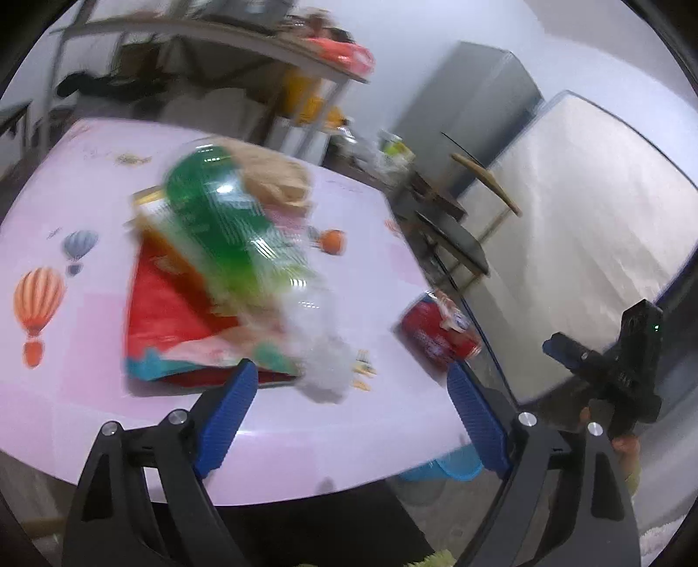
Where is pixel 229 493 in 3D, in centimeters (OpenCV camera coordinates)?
(-7.6, 12.6, 12.1)

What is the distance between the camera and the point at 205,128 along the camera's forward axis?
92.4 centimetres

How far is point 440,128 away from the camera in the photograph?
147.6 cm

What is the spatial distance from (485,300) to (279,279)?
157.8cm

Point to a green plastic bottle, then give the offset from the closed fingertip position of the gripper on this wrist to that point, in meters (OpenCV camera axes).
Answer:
[227, 231], offset (-0.083, -0.077, 0.037)

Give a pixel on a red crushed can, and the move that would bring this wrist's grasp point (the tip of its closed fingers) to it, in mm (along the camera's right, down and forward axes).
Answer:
(436, 332), offset (97, 8, 151)

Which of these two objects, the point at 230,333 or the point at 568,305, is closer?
the point at 230,333

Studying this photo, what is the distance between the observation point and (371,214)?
0.509 metres

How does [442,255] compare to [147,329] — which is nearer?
[147,329]

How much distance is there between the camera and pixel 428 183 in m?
1.366

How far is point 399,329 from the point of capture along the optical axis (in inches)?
12.84

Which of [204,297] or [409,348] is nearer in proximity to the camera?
[204,297]

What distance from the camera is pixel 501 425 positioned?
0.067 m

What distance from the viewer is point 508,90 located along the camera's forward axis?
3.860 ft

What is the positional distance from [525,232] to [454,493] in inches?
55.62

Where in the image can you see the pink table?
(65, 393)

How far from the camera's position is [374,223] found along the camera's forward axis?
48.9 centimetres

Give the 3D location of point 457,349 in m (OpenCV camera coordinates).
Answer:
(0.119, 0.062, 0.275)

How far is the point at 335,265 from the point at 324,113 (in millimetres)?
642

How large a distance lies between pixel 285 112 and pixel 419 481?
1.943 m

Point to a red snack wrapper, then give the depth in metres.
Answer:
[170, 319], 0.173 metres
